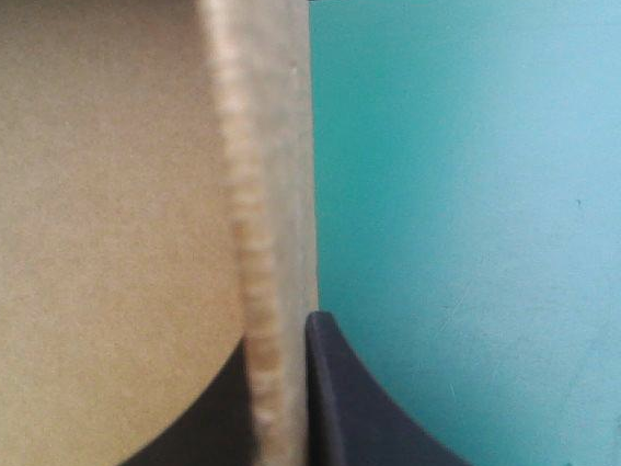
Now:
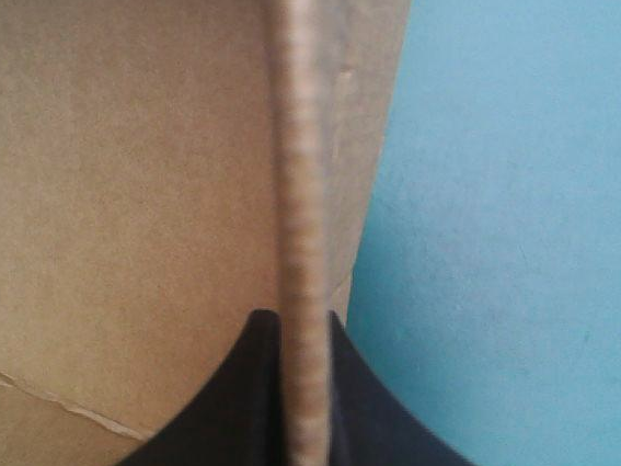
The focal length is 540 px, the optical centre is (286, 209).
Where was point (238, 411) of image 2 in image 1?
on the gripper
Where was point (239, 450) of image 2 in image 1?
on the gripper
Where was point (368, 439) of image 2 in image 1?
on the gripper
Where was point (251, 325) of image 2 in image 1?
on the gripper
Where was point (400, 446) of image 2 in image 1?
on the gripper
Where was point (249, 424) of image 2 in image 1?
on the gripper
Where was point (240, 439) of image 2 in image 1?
on the gripper
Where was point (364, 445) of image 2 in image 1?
on the gripper
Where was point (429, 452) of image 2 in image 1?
on the gripper
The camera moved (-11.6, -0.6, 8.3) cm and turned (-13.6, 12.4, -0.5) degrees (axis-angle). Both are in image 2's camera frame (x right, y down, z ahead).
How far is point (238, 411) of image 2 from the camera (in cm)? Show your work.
In image 1: it moves with the camera, so can't triangulate
Depth by eye ≈ 7.9 cm
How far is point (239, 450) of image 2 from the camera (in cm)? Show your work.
In image 1: it moves with the camera, so can't triangulate
Depth by eye ≈ 6.9 cm
